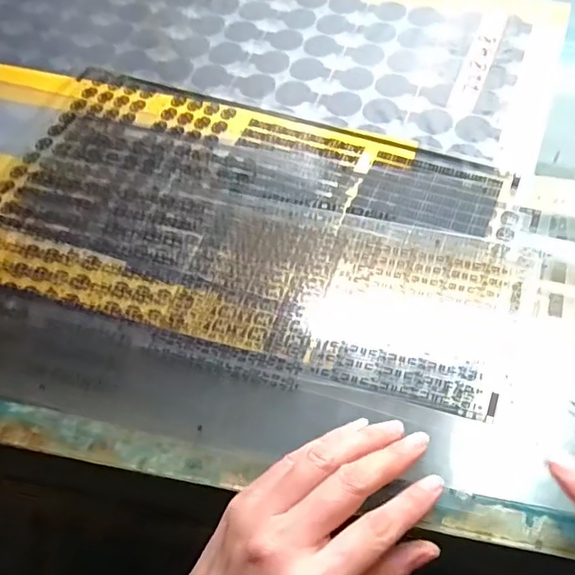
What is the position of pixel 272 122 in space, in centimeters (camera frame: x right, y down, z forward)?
(-0.5, -12.1, 43.4)

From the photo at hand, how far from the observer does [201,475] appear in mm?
304

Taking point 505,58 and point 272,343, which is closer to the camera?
point 272,343

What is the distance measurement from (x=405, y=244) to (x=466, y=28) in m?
0.231

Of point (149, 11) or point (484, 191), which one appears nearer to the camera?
point (484, 191)

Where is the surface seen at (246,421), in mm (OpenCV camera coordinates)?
(-20, 76, 309)

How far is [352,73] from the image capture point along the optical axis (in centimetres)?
45.5

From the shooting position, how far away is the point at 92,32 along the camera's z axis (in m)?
0.539

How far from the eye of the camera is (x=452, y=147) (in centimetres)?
39.1

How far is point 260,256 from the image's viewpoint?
0.364 meters

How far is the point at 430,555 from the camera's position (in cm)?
24.7

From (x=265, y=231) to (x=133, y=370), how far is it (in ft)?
0.390

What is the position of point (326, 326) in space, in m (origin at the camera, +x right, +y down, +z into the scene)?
(0.026, 0.024, 0.324)

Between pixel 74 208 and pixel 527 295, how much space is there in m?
0.309

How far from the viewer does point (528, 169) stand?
370 millimetres

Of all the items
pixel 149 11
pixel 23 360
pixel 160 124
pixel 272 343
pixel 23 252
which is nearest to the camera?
pixel 272 343

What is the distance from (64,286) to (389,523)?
25.8cm

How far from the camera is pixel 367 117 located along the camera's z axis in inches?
16.64

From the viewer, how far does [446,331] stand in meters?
0.304

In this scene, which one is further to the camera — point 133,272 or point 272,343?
point 133,272

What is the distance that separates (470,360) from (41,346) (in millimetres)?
256

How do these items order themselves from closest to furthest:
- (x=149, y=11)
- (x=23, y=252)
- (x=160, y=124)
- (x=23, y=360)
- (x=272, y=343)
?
(x=272, y=343) → (x=23, y=360) → (x=23, y=252) → (x=160, y=124) → (x=149, y=11)

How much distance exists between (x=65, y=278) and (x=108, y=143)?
11.8 centimetres
